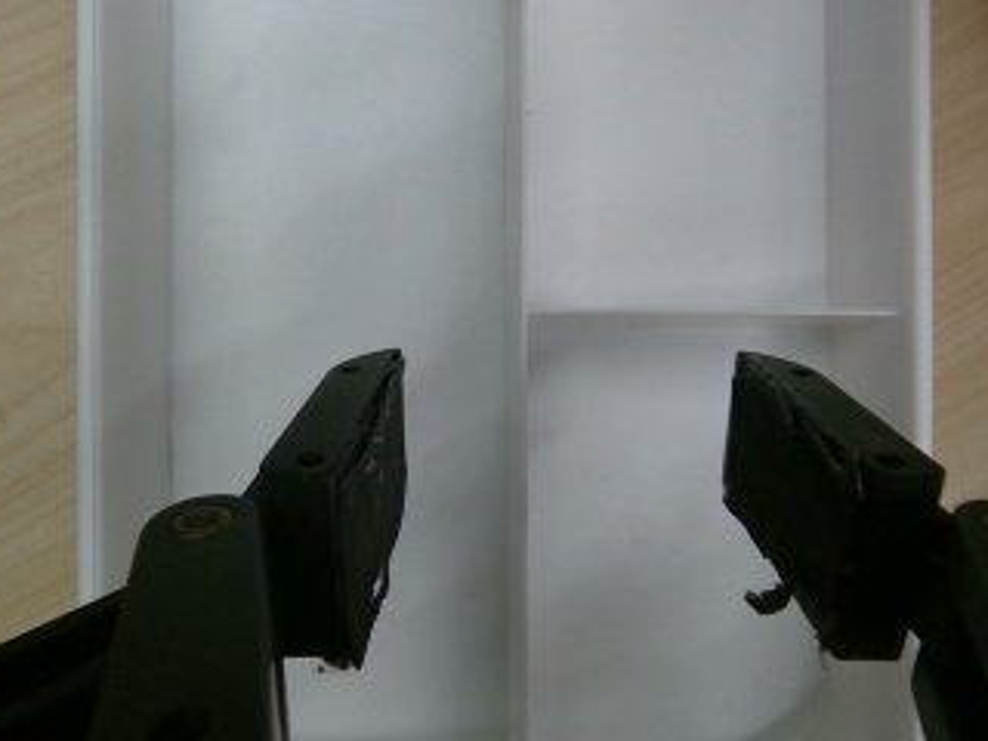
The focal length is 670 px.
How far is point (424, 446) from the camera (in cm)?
15.0
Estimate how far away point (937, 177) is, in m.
0.159
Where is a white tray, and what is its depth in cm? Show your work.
Position in the image: (578, 192)
Endpoints: (81, 370), (927, 370)
Span in pixels = 927 − 81 = 846 px
Real span ≈ 18.1 cm
Distance from the camera = focal length × real span ÷ span in pixels = 670 × 18.1 ÷ 846 = 14.3 cm
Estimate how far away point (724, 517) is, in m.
0.156
